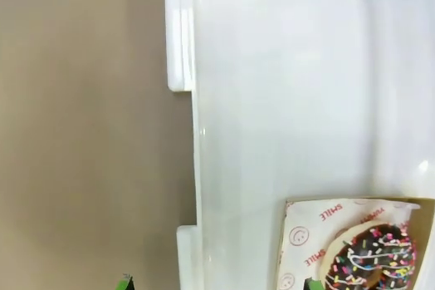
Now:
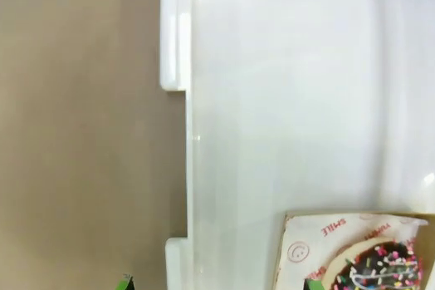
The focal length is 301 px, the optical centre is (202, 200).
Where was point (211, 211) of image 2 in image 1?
[217, 200]
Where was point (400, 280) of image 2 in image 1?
[395, 260]
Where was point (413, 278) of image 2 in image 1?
[408, 258]
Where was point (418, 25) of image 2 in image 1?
[407, 21]
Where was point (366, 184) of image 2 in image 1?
[360, 172]
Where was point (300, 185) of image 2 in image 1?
[299, 174]
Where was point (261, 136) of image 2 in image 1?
[261, 130]
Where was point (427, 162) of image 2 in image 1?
[417, 150]
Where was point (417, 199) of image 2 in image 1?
[409, 184]
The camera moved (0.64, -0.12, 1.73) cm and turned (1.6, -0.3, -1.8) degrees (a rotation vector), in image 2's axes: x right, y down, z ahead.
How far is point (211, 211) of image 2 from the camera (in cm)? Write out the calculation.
Match in image 1: (217, 200)
Lens distortion: small
With the camera's turn undone = (217, 200) rotated by (-1.6, 0.3, 1.8) degrees = (218, 209)
Shift in x = 218 - 211 = 7 px, too small to triangulate
Estimated depth: about 21.8 cm
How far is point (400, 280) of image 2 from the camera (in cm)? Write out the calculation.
Match in image 1: (395, 260)
Lens distortion: too large to triangulate
Estimated depth: about 19.3 cm
